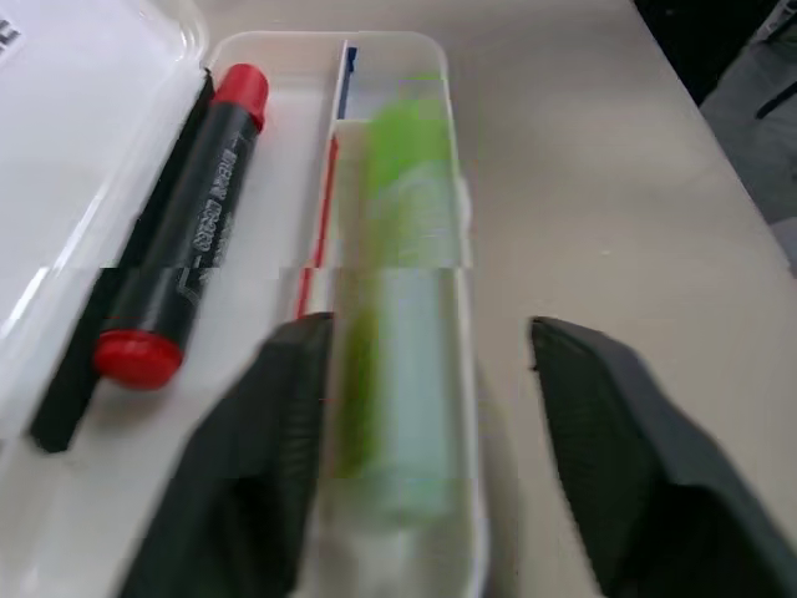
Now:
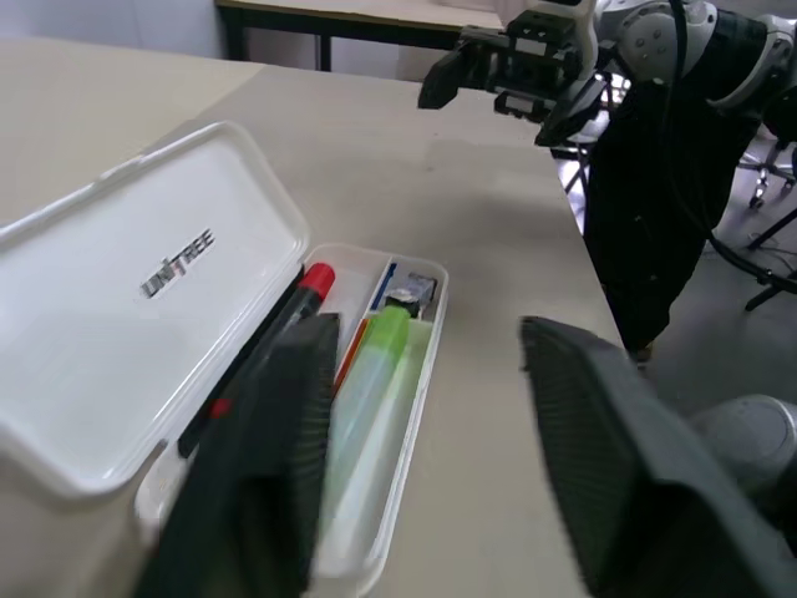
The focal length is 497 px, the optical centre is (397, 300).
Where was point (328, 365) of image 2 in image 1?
on the gripper
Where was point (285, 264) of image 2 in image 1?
[176, 74]
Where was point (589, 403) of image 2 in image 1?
on the gripper
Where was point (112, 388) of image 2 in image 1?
out of view
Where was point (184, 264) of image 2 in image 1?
out of view
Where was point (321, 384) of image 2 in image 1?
on the gripper
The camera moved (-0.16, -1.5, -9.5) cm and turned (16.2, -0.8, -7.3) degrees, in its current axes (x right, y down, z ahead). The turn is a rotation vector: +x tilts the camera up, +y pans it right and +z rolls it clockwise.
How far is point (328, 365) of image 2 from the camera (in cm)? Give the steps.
In image 1: it moves with the camera, so can't triangulate
Depth by eye ≈ 9.0 cm
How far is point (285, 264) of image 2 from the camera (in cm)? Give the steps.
In image 1: (176, 74)
Lens distortion: small
With the camera's turn undone = (176, 74) rotated by (-16.2, 0.8, 7.3) degrees = (222, 206)
Disparity in x = 222 − 285 = -63 px
Pixels from centre = 222 − 397 = -175 px
Depth = (focal length × move right − pixels from centre × move ahead) / disparity = (497 × (-0.16) − (-175) × (-9.5)) / (-63) = (-79.52 − 1662.5) / (-63) = -1742.02 / (-63) = 27.7 cm
